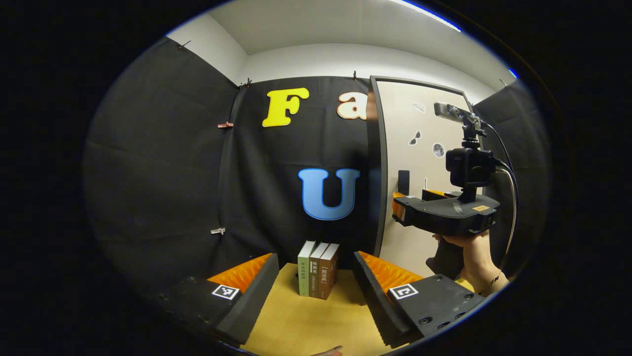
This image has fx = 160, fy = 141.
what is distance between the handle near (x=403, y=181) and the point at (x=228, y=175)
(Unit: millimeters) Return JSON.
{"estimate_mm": 1062}
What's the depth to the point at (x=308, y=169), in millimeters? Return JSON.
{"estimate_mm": 935}
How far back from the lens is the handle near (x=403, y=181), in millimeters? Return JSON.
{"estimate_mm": 377}
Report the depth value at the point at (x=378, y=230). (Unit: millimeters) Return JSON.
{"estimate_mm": 419}
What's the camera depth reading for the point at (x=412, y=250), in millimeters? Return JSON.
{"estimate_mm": 388}
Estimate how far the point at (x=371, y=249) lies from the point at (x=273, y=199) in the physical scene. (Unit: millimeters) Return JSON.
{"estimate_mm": 689}
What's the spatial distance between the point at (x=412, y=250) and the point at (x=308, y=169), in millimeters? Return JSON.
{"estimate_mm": 724}
